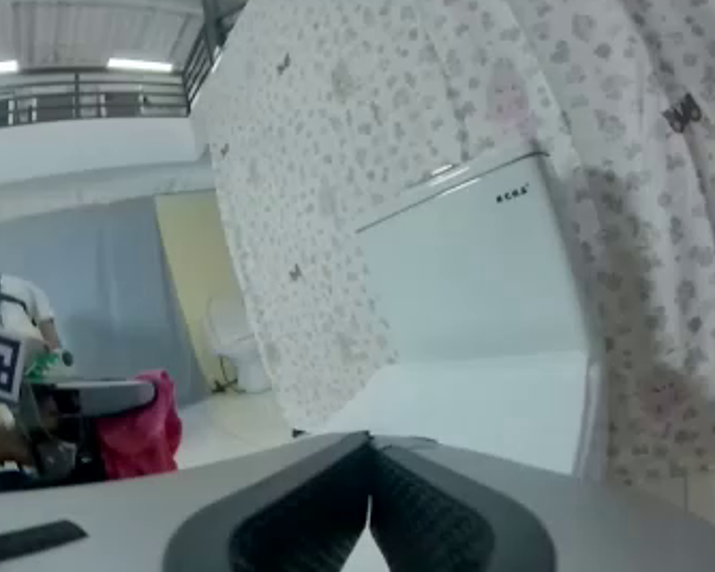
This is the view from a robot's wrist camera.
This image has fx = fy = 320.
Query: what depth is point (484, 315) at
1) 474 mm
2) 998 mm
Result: 1) 474 mm
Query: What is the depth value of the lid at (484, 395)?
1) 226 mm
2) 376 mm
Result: 2) 376 mm
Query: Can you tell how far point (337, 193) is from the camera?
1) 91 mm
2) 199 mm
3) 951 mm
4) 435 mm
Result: 3) 951 mm
